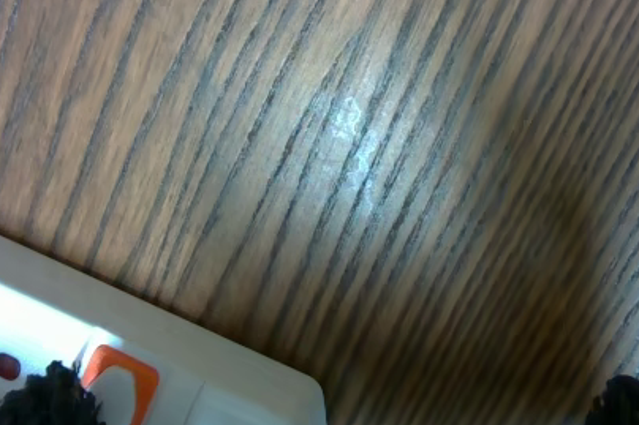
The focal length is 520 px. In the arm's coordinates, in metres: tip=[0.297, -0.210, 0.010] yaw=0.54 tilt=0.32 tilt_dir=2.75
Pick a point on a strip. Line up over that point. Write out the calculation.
Strip: pixel (233, 421)
Going straight down, the gripper lands at: (371, 356)
Error right in the image ≈ -0.024 m
Error up in the image ≈ -0.007 m
Image right, in the arm's axes = (cos(yaw), sin(yaw)) = (cos(0.54), sin(0.54)) = (0.858, 0.514)
Image up, in the arm's axes = (-sin(yaw), cos(yaw)) = (-0.514, 0.858)
Move = error right × image right + error up × image up = -0.024 × (0.858, 0.514) + (-0.007) × (-0.514, 0.858) = (-0.017, -0.018) m
New position = tip + move = (0.297, -0.210) + (-0.017, -0.018) = (0.280, -0.228) m
Distance to move = √((-0.017)² + (-0.018)²) = 0.025 m
Lined up before moving (within 0.02 m)? 0.025 ≥ 0.02, so no
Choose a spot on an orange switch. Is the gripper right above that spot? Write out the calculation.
Orange switch: pixel (124, 389)
Going straight down, the gripper lands at: (371, 356)
Error right in the image ≈ -0.047 m
Error up in the image ≈ -0.002 m
Image right, in the arm's axes = (cos(yaw), sin(yaw)) = (cos(0.54), sin(0.54)) = (0.858, 0.514)
Image up, in the arm's axes = (-sin(yaw), cos(yaw)) = (-0.514, 0.858)
Move = error right × image right + error up × image up = -0.047 × (0.858, 0.514) + (-0.002) × (-0.514, 0.858) = (-0.039, -0.026) m
New position = tip + move = (0.297, -0.210) + (-0.039, -0.026) = (0.258, -0.236) m
Distance to move = √((-0.039)² + (-0.026)²) = 0.047 m
Lined up (within 0.02 m)? 0.047 ≥ 0.02, so no
